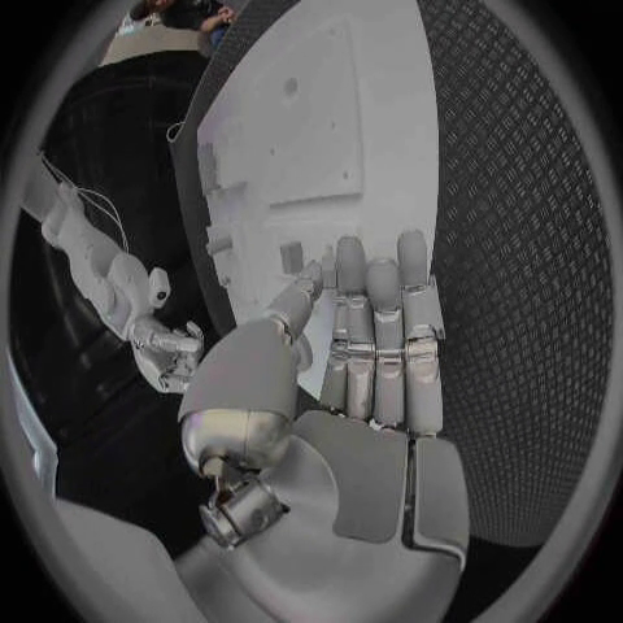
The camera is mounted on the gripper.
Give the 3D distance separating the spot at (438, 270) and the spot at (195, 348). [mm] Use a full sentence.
A straight line from the spot at (438, 270) to the spot at (195, 348) would be 275 millimetres long.
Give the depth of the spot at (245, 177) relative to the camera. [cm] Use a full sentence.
The spot at (245, 177) sits 17.8 centimetres from the camera.
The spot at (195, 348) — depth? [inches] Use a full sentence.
In this image, the depth of the spot at (195, 348) is roughly 8.1 inches.
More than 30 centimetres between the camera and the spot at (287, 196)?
No
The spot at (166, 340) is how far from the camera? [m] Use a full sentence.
Looking through the camera, the spot at (166, 340) is about 0.196 metres away.
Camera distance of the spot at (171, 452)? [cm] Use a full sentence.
Seen from the camera, the spot at (171, 452) lies at a depth of 60.9 centimetres.
